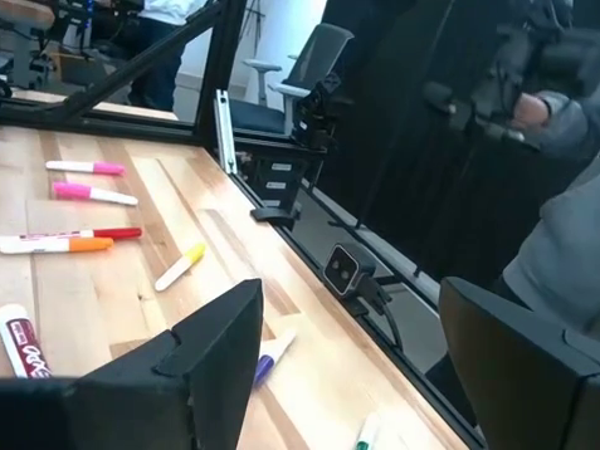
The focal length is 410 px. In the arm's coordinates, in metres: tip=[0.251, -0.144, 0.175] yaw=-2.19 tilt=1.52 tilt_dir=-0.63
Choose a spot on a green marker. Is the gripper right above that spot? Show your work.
Green marker: at (370, 429)
Going straight down, the gripper lands: below the image
Gap right in the image ≈ 0.080 m
Gap up in the image ≈ 0.131 m
Image right, in the arm's axes = (cos(yaw), sin(yaw)) = (cos(-2.19), sin(-2.19)) = (-0.580, -0.814)
Image up, in the arm's axes = (-sin(yaw), cos(yaw)) = (0.814, -0.580)
Move = gap right * image right + gap up * image up = 0.080 * (-0.580, -0.814) + 0.131 * (0.814, -0.580) = (0.060, -0.141) m
Target = tip + move = (0.251, -0.144) + (0.060, -0.141) = (0.311, -0.285) m
Length of the move = sqrt(0.060^2 + (-0.141)^2) = 0.153 m
Lined up (within 0.02 m)? 0.153 >= 0.02, so no
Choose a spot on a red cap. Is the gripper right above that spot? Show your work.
Red cap: at (118, 234)
Going straight down, the gripper lands: below the image
Gap right in the image ≈ -0.178 m
Gap up in the image ≈ 0.284 m
Image right, in the arm's axes = (cos(yaw), sin(yaw)) = (cos(-2.19), sin(-2.19)) = (-0.580, -0.814)
Image up, in the arm's axes = (-sin(yaw), cos(yaw)) = (0.814, -0.580)
Move = gap right * image right + gap up * image up = -0.178 * (-0.580, -0.814) + 0.284 * (0.814, -0.580) = (0.334, -0.020) m
Target = tip + move = (0.251, -0.144) + (0.334, -0.020) = (0.585, -0.164) m
Length of the move = sqrt(0.334^2 + (-0.020)^2) = 0.335 m
Lined up (within 0.02 m)? 0.335 >= 0.02, so no
